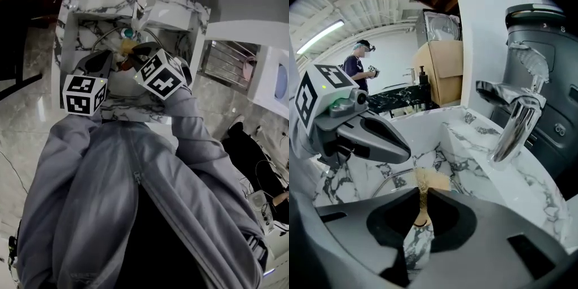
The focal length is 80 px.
1. Of the two, the spot at pixel x=345, y=134 and the spot at pixel x=343, y=156, which is closest to the camera?
the spot at pixel x=345, y=134
2. Identify the one closer to the camera: the spot at pixel x=431, y=161 or the spot at pixel x=358, y=211.
the spot at pixel x=358, y=211
3. Would the spot at pixel x=346, y=114 be farther from the viewpoint than the spot at pixel x=430, y=116?
no
4. depth from camera for the spot at pixel x=423, y=196
about 10.0 cm
